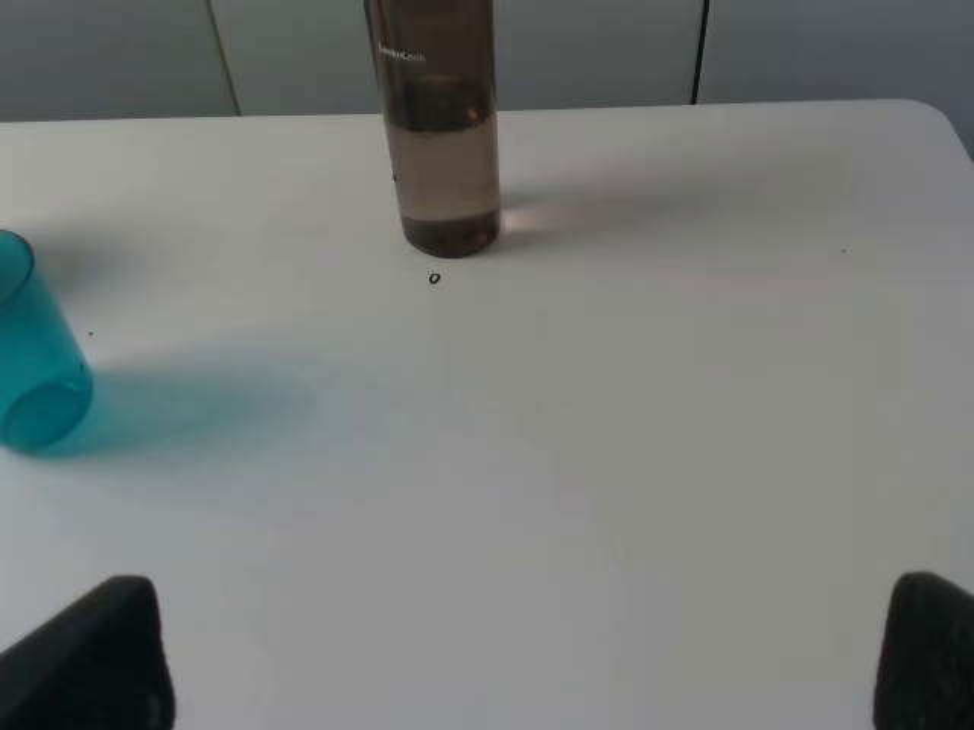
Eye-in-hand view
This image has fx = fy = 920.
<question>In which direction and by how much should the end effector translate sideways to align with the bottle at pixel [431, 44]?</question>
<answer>Left by 1.9 cm</answer>
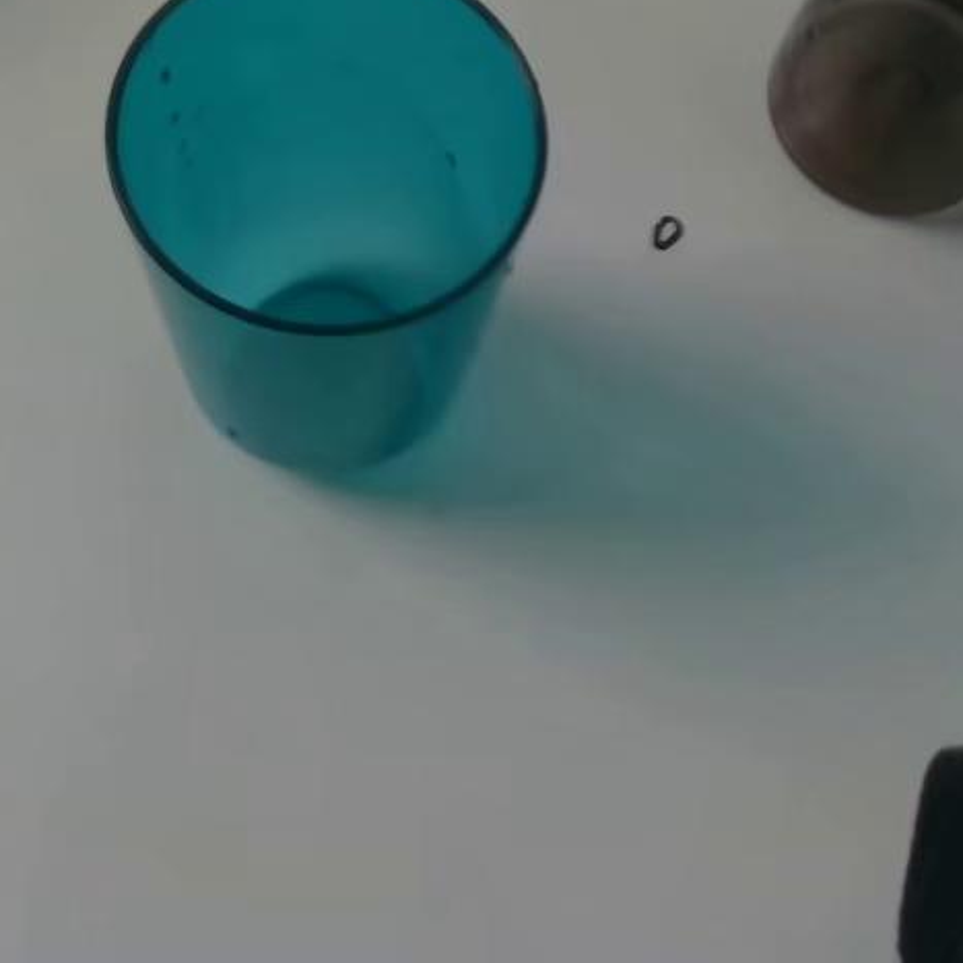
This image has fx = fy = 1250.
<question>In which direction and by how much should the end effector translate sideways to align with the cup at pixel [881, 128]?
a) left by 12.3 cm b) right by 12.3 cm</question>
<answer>b) right by 12.3 cm</answer>
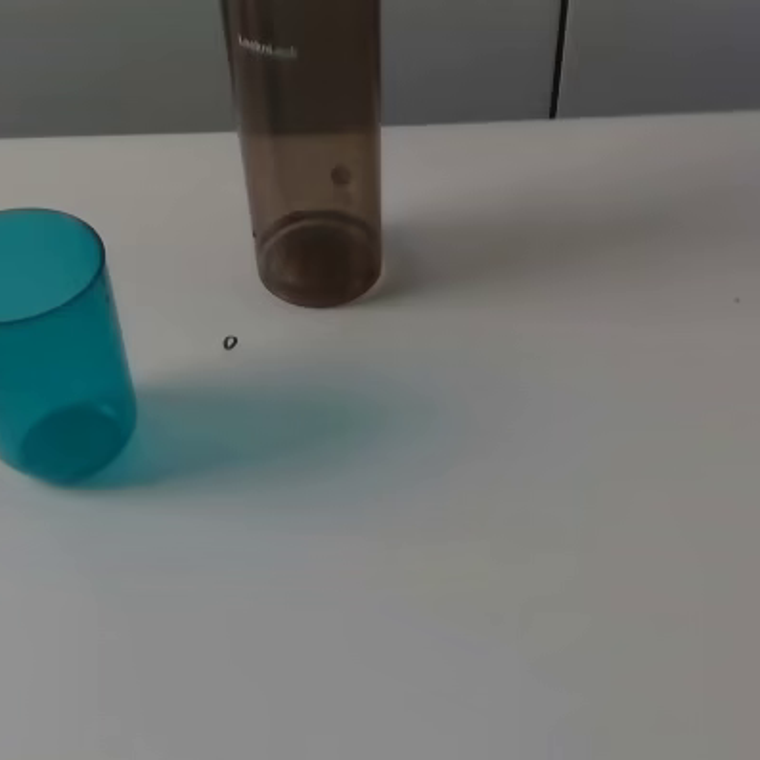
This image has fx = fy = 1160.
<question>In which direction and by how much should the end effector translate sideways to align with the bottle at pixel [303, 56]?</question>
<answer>Left by 1.7 cm</answer>
